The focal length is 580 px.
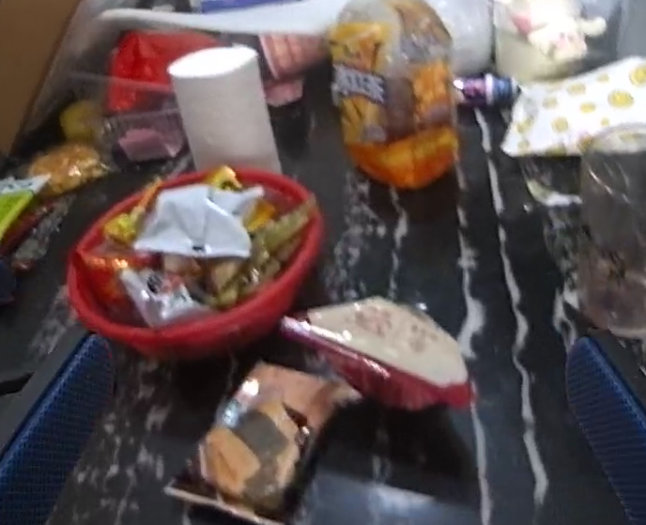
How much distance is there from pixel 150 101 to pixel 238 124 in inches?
7.81

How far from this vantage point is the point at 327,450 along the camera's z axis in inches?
12.20

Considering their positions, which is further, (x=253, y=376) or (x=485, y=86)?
(x=485, y=86)

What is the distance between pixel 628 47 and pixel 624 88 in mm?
168

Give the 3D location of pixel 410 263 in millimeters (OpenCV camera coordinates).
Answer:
(63, 1, 418)

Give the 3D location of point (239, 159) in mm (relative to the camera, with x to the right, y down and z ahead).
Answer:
(-69, -85, 473)

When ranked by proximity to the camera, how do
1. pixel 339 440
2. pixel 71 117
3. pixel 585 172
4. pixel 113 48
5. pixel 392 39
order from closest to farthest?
pixel 585 172
pixel 339 440
pixel 392 39
pixel 71 117
pixel 113 48

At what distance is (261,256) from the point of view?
0.36 meters

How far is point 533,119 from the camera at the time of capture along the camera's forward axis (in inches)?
19.47

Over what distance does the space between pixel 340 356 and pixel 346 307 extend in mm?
26

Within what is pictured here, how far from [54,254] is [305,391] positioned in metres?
0.30

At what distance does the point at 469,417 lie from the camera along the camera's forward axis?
12.22 inches

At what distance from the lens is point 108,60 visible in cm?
68.2

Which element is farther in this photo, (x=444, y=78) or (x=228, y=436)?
(x=444, y=78)

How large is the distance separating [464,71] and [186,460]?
1.587 ft

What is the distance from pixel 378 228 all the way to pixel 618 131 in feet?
0.67

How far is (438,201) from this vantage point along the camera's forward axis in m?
0.47

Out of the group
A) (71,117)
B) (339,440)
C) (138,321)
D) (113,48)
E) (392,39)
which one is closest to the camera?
(339,440)

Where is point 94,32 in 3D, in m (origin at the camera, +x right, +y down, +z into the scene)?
(-0.274, -0.262, 0.605)

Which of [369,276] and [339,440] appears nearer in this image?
[339,440]

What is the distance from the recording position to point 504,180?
0.48 meters

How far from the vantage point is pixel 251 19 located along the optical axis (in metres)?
0.56

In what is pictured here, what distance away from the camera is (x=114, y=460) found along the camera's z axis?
32.0 cm
